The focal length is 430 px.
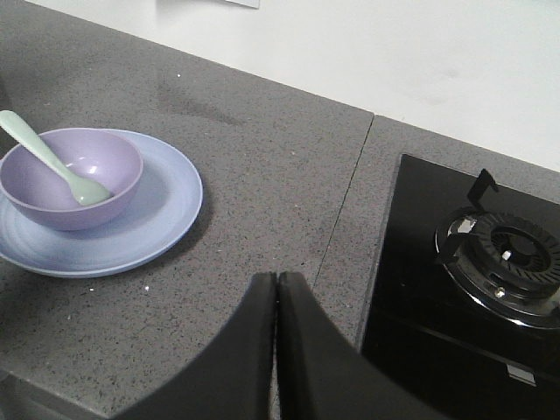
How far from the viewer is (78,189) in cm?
43.7

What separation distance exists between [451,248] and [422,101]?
0.976 ft

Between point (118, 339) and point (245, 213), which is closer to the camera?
point (118, 339)

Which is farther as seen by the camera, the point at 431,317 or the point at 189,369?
the point at 431,317

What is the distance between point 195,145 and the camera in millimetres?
585

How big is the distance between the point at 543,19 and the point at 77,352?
67.1 centimetres

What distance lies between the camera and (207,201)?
50.8 cm

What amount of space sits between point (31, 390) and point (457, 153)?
2.045 ft

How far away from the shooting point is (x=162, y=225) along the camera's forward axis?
458 mm

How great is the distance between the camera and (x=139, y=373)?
1.150 ft

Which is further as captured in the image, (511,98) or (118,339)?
(511,98)

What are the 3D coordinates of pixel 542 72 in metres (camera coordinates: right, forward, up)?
(0.364, 0.620, 0.179)

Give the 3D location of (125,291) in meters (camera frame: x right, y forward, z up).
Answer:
(-0.148, 0.402, -0.088)

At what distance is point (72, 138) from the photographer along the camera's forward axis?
1.577 feet

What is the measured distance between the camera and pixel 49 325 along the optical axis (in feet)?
1.205

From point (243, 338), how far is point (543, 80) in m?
0.690

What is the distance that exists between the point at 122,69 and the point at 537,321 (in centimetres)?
66.9

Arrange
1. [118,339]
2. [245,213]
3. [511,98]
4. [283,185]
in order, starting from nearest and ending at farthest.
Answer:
[118,339] → [245,213] → [283,185] → [511,98]

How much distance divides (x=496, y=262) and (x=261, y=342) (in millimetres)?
449

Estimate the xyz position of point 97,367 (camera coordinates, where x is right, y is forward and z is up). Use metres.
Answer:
(-0.151, 0.348, -0.137)

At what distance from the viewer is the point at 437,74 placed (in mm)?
666

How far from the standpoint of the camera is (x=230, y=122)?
25.17 inches

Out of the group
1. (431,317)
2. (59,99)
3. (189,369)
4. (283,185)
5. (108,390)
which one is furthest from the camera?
(59,99)
